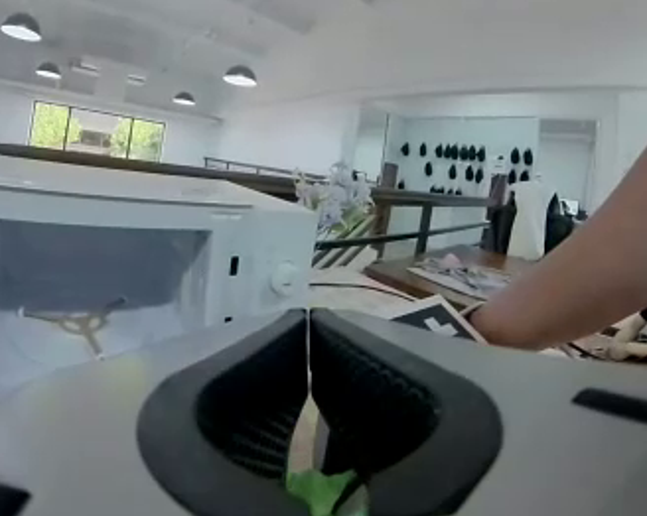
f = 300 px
Between pixel (54,247) and pixel (454,18), the lens is nearest to pixel (54,247).
Judging by eye, pixel (166,71) is 441 centimetres from the camera.
Between pixel (89,323) and pixel (184,129), the one lying at greater depth is pixel (184,129).
In this image, the depth of pixel (141,260) is roughly 45 centimetres.
Pixel (310,50) sits 383 centimetres from the camera.
